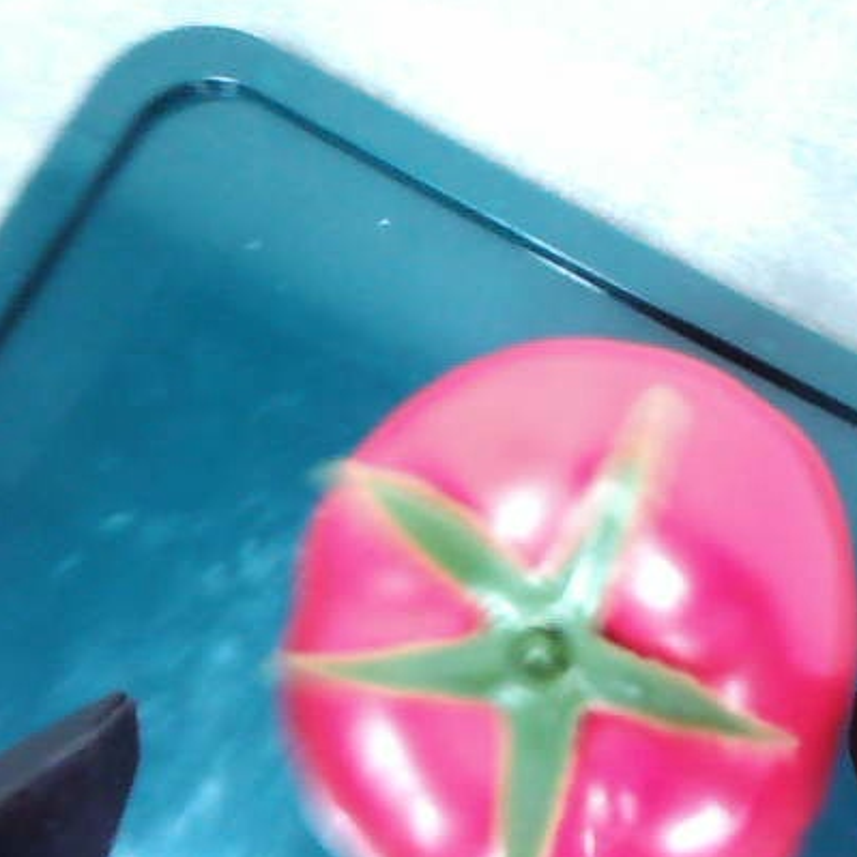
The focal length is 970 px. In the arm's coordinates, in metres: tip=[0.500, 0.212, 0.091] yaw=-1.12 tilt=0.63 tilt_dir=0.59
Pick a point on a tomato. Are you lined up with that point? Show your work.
Tomato: pixel (574, 645)
Spot straight below the gripper: (501, 721)
Gap right in the image ~ 0.010 m
Gap up in the image ~ 0.007 m
Image right, in the arm's axes = (cos(yaw), sin(yaw)) = (cos(-1.12), sin(-1.12)) = (0.436, -0.900)
Image up, in the arm's axes = (-sin(yaw), cos(yaw)) = (0.900, 0.436)
Move = gap right * image right + gap up * image up = 0.010 * (0.436, -0.900) + 0.007 * (0.900, 0.436) = (0.011, -0.006) m
Target = tip + move = (0.500, 0.212) + (0.011, -0.006) = (0.511, 0.206) m
Distance to move = sqrt(0.011**2 + (-0.006)**2) = 0.013 m
Lined up (within 0.02 m)? 0.013 < 0.02, so yes
